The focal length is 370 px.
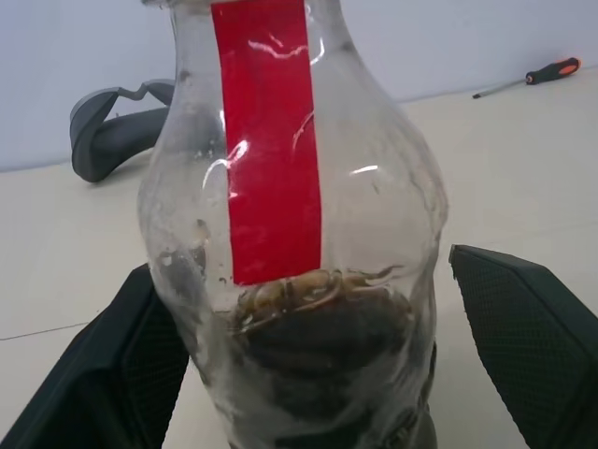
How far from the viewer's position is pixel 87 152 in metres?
0.40

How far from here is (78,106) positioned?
0.39 m

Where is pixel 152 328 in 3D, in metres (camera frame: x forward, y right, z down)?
(0.067, -0.027, 0.019)

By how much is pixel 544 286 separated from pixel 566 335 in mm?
11

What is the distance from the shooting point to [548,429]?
0.212 ft

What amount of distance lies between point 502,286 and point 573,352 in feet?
0.07

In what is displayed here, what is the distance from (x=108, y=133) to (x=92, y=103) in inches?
1.46

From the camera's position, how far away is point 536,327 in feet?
0.22

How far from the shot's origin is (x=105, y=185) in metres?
0.43

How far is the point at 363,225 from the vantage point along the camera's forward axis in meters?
0.07

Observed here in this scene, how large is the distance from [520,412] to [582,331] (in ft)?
0.08

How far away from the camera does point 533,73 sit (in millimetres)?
546

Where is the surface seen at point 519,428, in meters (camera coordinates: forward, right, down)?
(0.071, 0.044, 0.040)

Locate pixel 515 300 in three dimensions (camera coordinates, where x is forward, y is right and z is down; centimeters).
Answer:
(7.3, 4.3, 1.5)

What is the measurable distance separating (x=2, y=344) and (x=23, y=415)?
222 millimetres

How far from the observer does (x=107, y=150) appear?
419 millimetres

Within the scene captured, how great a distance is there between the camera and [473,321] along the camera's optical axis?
0.09m
